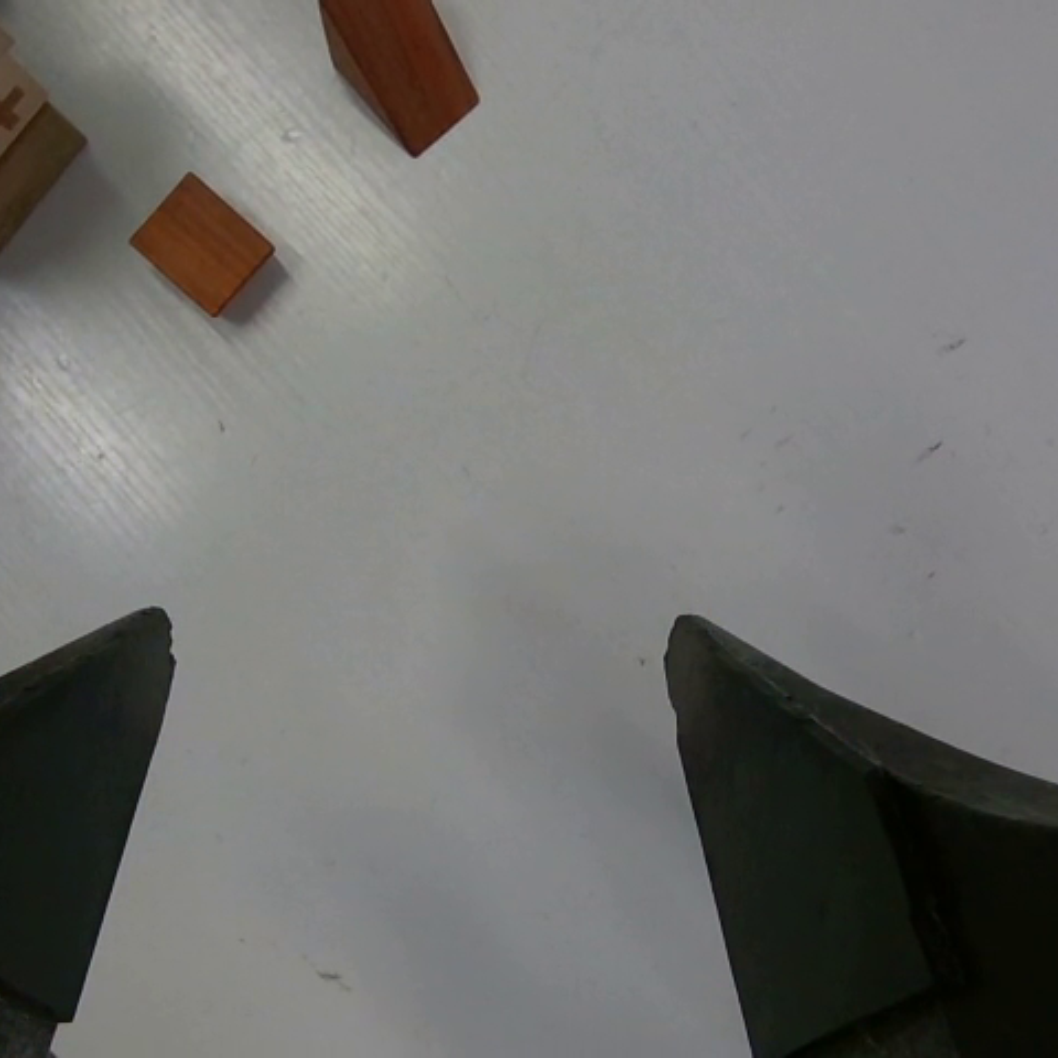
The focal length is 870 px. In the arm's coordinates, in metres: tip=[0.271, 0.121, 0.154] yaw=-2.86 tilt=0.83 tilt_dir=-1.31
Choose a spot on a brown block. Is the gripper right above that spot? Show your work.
Brown block: at (393, 49)
Where the gripper would land: (427, 557)
Gap right in the image ≈ -0.010 m
Gap up in the image ≈ 0.157 m
Image right, in the arm's axes = (cos(yaw), sin(yaw)) = (cos(-2.86), sin(-2.86)) = (-0.961, -0.278)
Image up, in the arm's axes = (-sin(yaw), cos(yaw)) = (0.278, -0.961)
Move = gap right × image right + gap up × image up = -0.010 × (-0.961, -0.278) + 0.157 × (0.278, -0.961) = (0.053, -0.148) m
Target = tip + move = (0.271, 0.121) + (0.053, -0.148) = (0.324, -0.027) m
Length of the move = √(0.053² + (-0.148)²) = 0.157 m
Lined up (within 0.02 m)? 0.157 ≥ 0.02, so no
